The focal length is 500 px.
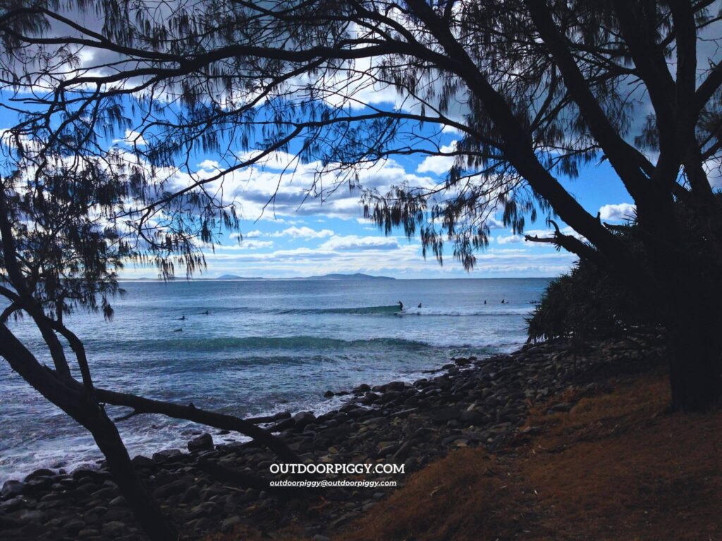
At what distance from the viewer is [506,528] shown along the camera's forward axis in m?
3.11

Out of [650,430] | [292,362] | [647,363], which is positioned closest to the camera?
[650,430]

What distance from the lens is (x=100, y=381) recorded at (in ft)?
51.2

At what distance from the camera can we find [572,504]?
3330mm

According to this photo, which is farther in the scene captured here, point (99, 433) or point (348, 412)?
point (348, 412)

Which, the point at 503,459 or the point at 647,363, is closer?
the point at 503,459

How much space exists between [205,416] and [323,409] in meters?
6.14

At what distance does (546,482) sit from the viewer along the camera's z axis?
3.80 m

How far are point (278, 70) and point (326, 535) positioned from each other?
3.87m

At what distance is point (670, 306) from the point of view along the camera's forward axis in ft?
14.8

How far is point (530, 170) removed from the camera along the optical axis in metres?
4.14

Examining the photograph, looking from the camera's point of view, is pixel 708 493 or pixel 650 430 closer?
pixel 708 493

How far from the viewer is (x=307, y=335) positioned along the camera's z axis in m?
25.7

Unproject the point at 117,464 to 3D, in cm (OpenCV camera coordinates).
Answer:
(-181, 145, 372)

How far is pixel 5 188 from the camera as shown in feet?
16.3

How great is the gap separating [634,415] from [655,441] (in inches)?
33.5

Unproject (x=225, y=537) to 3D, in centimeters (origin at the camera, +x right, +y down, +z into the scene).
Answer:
(-116, 230, 430)

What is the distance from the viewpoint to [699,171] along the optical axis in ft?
11.9

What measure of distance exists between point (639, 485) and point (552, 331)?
7.25 meters

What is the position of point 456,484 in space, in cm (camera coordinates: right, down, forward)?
(72, 161, 374)

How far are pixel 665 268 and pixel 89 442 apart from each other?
9307mm

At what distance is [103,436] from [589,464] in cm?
375

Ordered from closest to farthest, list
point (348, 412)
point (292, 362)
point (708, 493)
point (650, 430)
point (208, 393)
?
point (708, 493), point (650, 430), point (348, 412), point (208, 393), point (292, 362)
